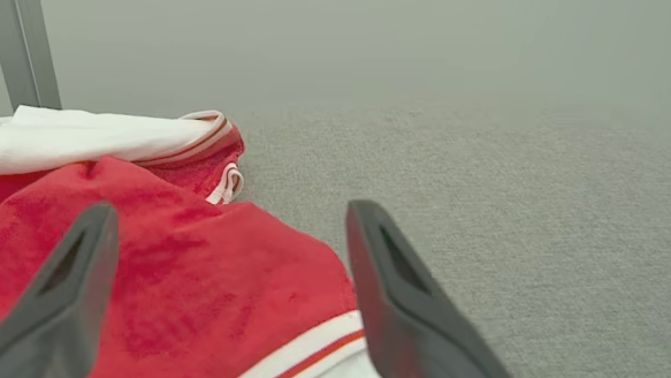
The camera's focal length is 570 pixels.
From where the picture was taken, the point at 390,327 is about 8.6 centimetres away.
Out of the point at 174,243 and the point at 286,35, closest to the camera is the point at 174,243.
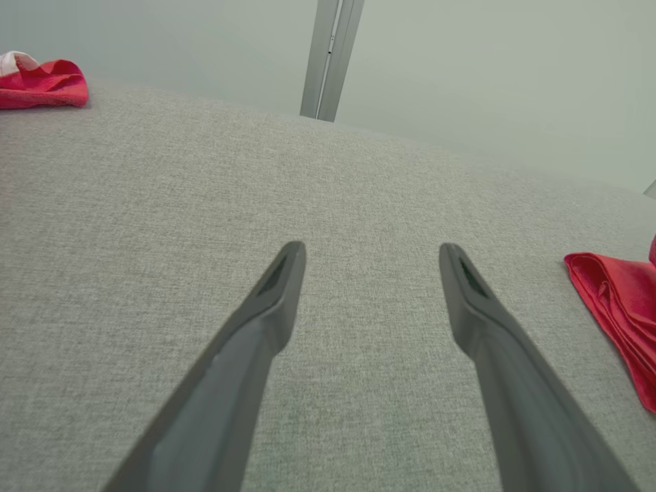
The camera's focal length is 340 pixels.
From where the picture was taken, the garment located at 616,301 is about 22.4 centimetres away.
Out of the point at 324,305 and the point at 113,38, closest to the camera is the point at 324,305.
